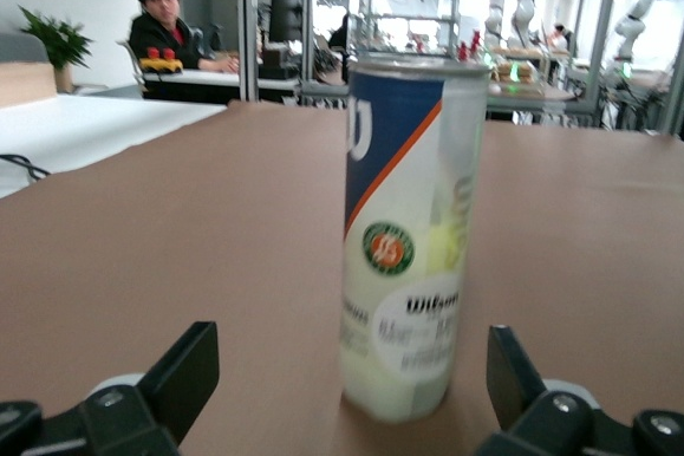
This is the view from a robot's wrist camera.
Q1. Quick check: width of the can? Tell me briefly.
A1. roughly 66 mm

